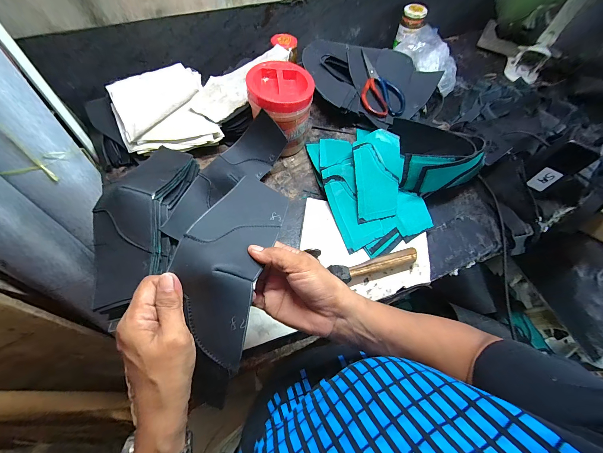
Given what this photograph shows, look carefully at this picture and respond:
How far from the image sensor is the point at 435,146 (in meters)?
0.53

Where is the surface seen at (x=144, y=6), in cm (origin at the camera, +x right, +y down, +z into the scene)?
(-31.2, -43.8, 50.8)

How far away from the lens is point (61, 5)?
46.6cm

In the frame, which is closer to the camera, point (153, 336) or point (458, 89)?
point (153, 336)

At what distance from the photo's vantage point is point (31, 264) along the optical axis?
432 mm

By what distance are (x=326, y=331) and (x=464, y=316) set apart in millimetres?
698

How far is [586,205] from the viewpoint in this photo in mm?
525

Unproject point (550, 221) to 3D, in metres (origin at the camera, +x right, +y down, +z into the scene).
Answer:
(0.492, -0.011, 0.504)

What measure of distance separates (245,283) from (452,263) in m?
0.39

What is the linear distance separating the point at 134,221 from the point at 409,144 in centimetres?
53.6

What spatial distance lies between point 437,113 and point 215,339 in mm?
704

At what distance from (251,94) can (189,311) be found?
0.38 m

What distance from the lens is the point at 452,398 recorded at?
0.607ft

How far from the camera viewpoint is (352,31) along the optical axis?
706 mm

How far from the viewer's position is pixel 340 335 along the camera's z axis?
25.1 centimetres

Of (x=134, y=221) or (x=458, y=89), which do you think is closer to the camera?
(x=134, y=221)

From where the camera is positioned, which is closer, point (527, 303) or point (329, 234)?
point (329, 234)

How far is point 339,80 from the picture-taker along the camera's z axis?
59.1 centimetres

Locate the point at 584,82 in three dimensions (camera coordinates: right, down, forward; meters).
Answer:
(0.640, -0.324, 0.577)

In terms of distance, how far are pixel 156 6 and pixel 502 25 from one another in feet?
3.31

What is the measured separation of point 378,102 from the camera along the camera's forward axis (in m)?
0.58

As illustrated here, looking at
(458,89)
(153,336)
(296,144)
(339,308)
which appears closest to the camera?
(153,336)

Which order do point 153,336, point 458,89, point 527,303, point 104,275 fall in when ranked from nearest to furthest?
point 153,336
point 104,275
point 458,89
point 527,303
